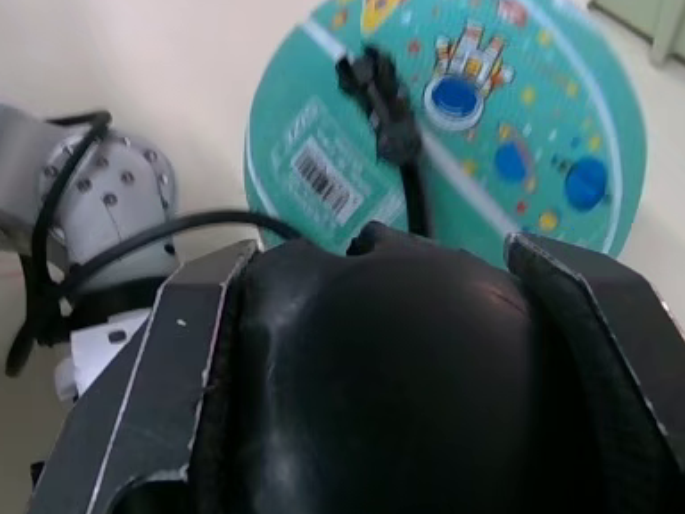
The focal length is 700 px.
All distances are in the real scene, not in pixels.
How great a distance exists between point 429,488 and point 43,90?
414mm

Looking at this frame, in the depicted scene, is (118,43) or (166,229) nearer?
(166,229)

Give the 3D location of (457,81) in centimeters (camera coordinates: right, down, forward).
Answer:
(4.1, -6.4, 25.2)

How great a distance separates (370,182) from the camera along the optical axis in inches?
10.22

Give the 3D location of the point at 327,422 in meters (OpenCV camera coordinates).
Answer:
(-0.002, 0.015, 0.066)

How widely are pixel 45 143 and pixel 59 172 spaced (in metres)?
0.016

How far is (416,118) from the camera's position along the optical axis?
250 mm

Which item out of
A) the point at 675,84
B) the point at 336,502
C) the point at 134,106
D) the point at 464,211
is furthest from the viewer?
the point at 675,84

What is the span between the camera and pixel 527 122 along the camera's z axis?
0.837 ft

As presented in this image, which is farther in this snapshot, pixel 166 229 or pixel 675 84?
pixel 675 84

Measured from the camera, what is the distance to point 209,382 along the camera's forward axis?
2.60 inches

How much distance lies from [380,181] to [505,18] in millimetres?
79

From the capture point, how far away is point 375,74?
0.227 metres

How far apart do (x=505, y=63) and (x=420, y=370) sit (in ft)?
0.690

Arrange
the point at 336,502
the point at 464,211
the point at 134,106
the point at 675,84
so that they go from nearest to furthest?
the point at 336,502 → the point at 464,211 → the point at 134,106 → the point at 675,84

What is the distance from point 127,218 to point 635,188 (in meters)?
0.205

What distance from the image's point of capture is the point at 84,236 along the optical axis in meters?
0.271

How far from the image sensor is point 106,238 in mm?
271

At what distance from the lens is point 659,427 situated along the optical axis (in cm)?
6.1

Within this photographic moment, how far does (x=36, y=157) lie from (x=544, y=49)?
20.7 centimetres

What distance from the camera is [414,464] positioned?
0.065m

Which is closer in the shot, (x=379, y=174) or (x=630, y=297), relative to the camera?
(x=630, y=297)

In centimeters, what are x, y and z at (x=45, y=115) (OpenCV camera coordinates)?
(-17.5, -8.3, 39.8)
